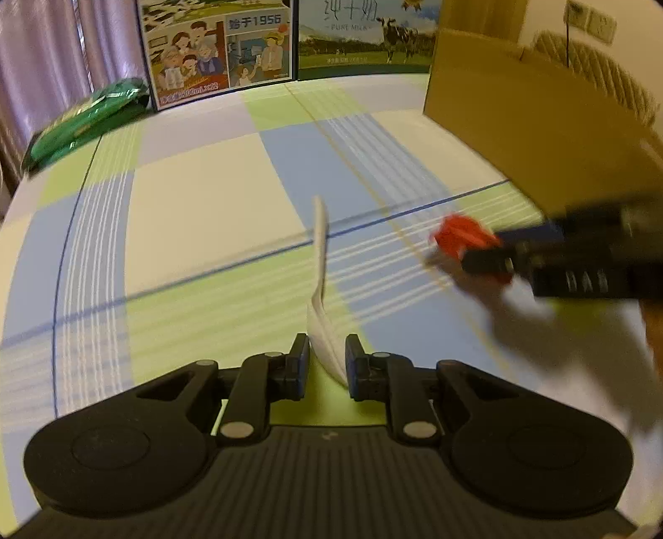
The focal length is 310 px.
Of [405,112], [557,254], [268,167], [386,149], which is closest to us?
[557,254]

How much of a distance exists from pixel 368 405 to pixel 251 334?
3.20 inches

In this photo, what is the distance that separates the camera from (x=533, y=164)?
0.864 feet

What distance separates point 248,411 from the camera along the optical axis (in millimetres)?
68

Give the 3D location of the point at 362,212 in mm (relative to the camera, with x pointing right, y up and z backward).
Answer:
(26, 46, -254)

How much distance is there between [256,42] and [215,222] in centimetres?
30.9

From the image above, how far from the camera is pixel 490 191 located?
0.288 m

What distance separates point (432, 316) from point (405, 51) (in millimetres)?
494

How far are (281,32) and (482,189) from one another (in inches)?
13.89

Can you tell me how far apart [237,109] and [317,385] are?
35.6cm

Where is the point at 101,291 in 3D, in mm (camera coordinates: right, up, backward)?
(-175, -17, -191)

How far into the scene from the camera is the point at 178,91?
1.161 ft

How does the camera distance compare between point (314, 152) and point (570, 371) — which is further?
point (314, 152)

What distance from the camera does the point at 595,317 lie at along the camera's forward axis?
0.199 meters

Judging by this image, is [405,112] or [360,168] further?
[405,112]

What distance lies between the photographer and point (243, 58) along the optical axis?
364mm

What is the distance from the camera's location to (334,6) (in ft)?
1.129

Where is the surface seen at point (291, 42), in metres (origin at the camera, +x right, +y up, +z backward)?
(-0.060, 0.338, -0.374)

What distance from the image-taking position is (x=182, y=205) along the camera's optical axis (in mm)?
247

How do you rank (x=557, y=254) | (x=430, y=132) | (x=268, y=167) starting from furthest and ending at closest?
1. (x=430, y=132)
2. (x=268, y=167)
3. (x=557, y=254)

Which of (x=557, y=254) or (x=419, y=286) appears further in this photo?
(x=419, y=286)

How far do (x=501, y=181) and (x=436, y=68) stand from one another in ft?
0.544

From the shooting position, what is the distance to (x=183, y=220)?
237 mm
